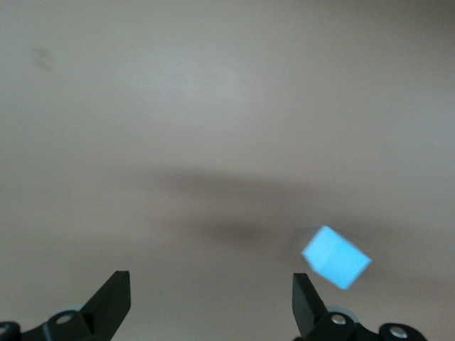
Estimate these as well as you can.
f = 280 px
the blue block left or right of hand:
Right.
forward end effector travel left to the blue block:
8.4 inches.
